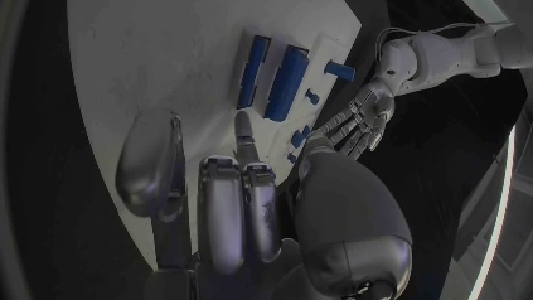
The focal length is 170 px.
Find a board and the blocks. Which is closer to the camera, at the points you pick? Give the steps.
Board: pixel (159, 6), depth ≈ 7.5 cm
Blocks: pixel (286, 82), depth ≈ 17.9 cm
Compare the depths: 7.5 < 17.9
Closer: board
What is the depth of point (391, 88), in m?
0.337
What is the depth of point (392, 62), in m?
0.322
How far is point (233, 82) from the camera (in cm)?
16.0
